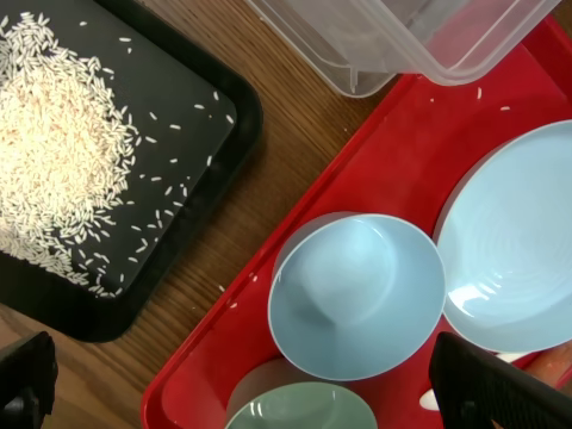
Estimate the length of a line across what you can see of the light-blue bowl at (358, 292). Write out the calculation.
True span ≈ 11.4 cm
Edge pixels: (351, 379), (362, 215)
Span in the image = √((362 - 351)² + (379 - 215)²) = 164 px
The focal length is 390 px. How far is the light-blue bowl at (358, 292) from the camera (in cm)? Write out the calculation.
Distance = focal length × true span / span in the image = 390 × 11.4 / 164 = 27.1 cm
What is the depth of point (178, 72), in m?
0.24
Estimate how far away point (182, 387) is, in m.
0.30
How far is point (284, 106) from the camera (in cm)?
25.5
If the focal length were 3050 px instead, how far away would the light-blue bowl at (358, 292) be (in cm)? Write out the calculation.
Distance = focal length × true span / span in the image = 3050 × 11.4 / 164 = 212.0 cm
